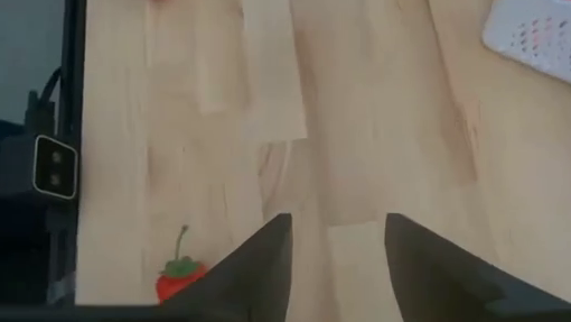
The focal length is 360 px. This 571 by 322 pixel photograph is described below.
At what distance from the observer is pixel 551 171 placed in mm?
297

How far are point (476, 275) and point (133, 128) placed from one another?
313 millimetres

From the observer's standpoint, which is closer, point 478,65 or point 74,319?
point 74,319

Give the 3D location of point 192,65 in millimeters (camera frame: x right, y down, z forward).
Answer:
(-85, -87, 340)

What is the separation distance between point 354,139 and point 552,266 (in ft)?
0.62

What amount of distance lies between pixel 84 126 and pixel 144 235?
11.3 cm

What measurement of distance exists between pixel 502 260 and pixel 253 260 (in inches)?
11.01

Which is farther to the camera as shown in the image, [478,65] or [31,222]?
[478,65]

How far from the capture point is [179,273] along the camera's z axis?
0.834 feet

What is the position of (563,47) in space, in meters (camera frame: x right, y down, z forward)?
(0.230, -0.093, 0.282)

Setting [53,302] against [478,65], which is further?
[478,65]

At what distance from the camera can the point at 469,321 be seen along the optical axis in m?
0.06

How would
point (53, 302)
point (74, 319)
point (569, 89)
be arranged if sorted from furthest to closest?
point (569, 89), point (53, 302), point (74, 319)

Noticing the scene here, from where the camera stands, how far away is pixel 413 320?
83 mm

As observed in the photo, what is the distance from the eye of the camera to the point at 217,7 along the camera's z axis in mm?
358

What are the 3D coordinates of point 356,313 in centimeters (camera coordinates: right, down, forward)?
(5.5, 11.7, 27.3)

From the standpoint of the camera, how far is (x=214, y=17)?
1.164 feet

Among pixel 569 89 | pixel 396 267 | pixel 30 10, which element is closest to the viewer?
pixel 396 267

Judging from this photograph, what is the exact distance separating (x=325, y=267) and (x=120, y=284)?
159 millimetres

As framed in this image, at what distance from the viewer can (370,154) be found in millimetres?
308

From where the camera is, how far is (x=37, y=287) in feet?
0.95

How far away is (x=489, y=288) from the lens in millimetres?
60

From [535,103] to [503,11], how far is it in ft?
0.30
